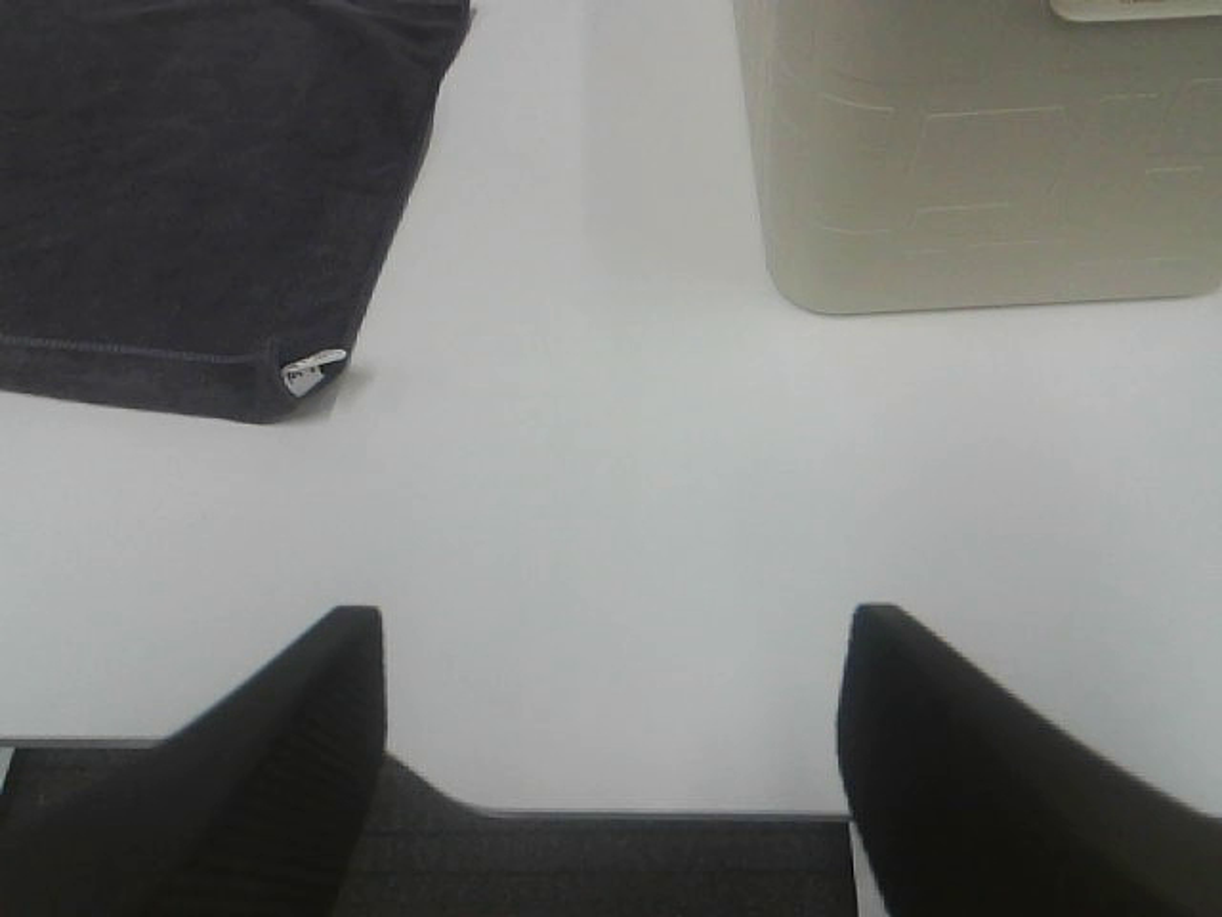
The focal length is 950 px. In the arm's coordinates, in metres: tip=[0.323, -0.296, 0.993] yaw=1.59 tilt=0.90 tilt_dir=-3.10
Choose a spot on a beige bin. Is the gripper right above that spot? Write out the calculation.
Beige bin: pixel (961, 151)
Going straight down, the gripper lands at: (620, 880)
Offset right in the picture ≈ 0.127 m
Offset up in the picture ≈ 0.229 m
Picture right, in the arm's axes = (cos(yaw), sin(yaw)) = (cos(1.59), sin(1.59)) = (-0.019, 1.000)
Picture up, in the arm's axes = (-sin(yaw), cos(yaw)) = (-1.000, -0.019)
Move = offset right × picture right + offset up × picture up = 0.127 × (-0.019, 1.000) + 0.229 × (-1.000, -0.019) = (-0.231, 0.123) m
New position = tip + move = (0.323, -0.296) + (-0.231, 0.123) = (0.092, -0.173) m
Length of the move = √((-0.231)² + 0.123²) = 0.262 m
Lined up (within 0.02 m)? 0.262 ≥ 0.02, so no
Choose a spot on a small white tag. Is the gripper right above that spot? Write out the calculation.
Small white tag: pixel (302, 373)
Going straight down, the gripper lands at: (620, 880)
Offset right in the picture ≈ -0.145 m
Offset up in the picture ≈ 0.214 m
Picture right, in the arm's axes = (cos(yaw), sin(yaw)) = (cos(1.59), sin(1.59)) = (-0.019, 1.000)
Picture up, in the arm's axes = (-sin(yaw), cos(yaw)) = (-1.000, -0.019)
Move = offset right × picture right + offset up × picture up = -0.145 × (-0.019, 1.000) + 0.214 × (-1.000, -0.019) = (-0.211, -0.149) m
New position = tip + move = (0.323, -0.296) + (-0.211, -0.149) = (0.112, -0.445) m
Length of the move = √((-0.211)² + (-0.149)²) = 0.258 m
Lined up (within 0.02 m)? 0.258 ≥ 0.02, so no
